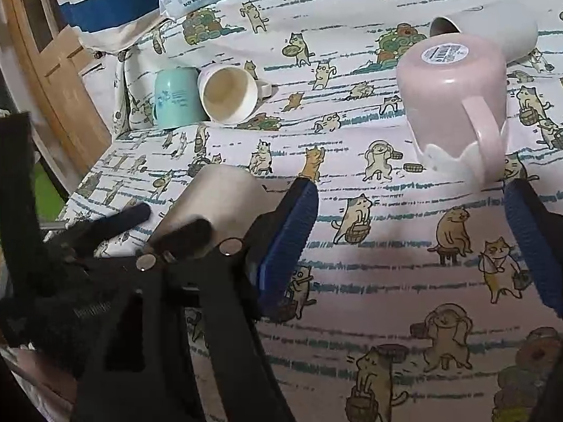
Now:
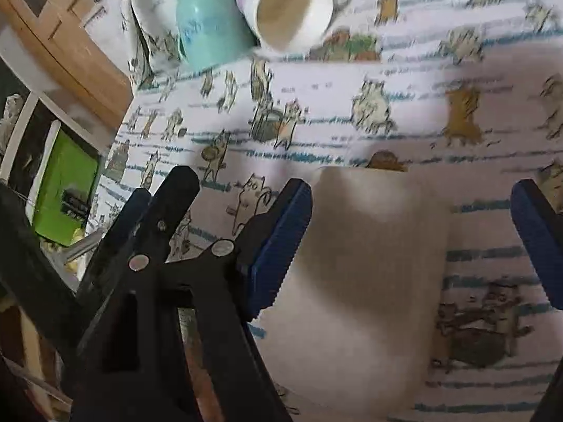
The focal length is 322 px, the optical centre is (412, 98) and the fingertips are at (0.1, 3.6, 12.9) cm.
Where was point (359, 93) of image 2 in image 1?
[256, 150]
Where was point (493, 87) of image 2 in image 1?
[335, 147]
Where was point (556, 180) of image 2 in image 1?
[359, 206]
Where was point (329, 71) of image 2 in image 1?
[241, 135]
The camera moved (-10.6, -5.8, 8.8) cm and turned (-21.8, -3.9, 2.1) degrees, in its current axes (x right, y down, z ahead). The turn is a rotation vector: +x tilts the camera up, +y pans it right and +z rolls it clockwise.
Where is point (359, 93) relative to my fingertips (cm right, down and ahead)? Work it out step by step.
Match in image 1: (256, 150)
Lens distortion: too large to triangulate
Depth by eye: about 23.5 cm
Right of the camera = (x - centre x) * depth / focal length = (359 - 412) * 23.5 / 322 = -3.9 cm
Down from the camera = (y - centre y) * depth / focal length = (93 - 98) * 23.5 / 322 = -0.4 cm
From the fingertips = (right, down, depth) - fingertips = (-3.9, -0.4, 23.5) - (0.1, 3.6, 12.9) = (-4.0, -4.0, 10.6) cm
If I closed now, would that point be between the fingertips? no
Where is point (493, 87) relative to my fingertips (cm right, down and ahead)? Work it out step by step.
Match in image 1: (335, 147)
Lens distortion: small
Without the rotation = (335, 147) rotated by (21.8, 3.9, -2.1) degrees = (357, 25)
Shift in x = 357 - 493 = -136 px
Pixels from centre = 357 - 412 = -55 px
Depth = (focal length * move right - pixels from centre * move ahead) / shift = (322 * (-10.6) - (-55) * 8.8) / (-136) = (-3413.2 - (-484)) / (-136) = -2929.2 / (-136) = 21.5 cm
Right of the camera = (x - centre x) * depth / focal length = (493 - 412) * 21.5 / 322 = 5.4 cm
Down from the camera = (y - centre y) * depth / focal length = (87 - 98) * 21.5 / 322 = -0.7 cm
From the fingertips = (right, down, depth) - fingertips = (5.4, -0.7, 21.5) - (0.1, 3.6, 12.9) = (5.3, -4.3, 8.6) cm
If I closed now, would that point be between the fingertips? no
